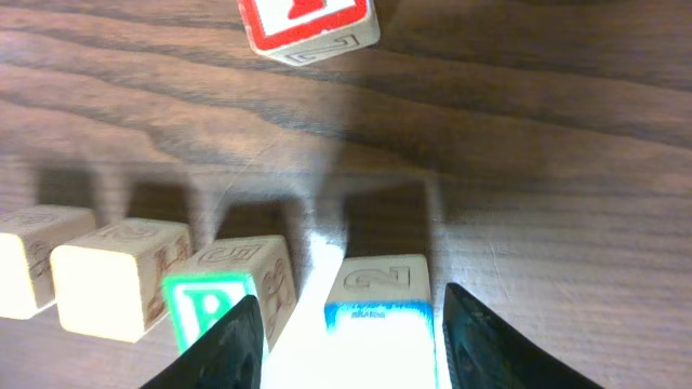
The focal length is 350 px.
> Quick one: gripper-relative move to the cube at (41, 226), all three components?
A) left by 10.5 centimetres, up by 1.0 centimetres, forward by 3.3 centimetres B) right by 10.5 centimetres, up by 1.0 centimetres, forward by 3.3 centimetres
A)
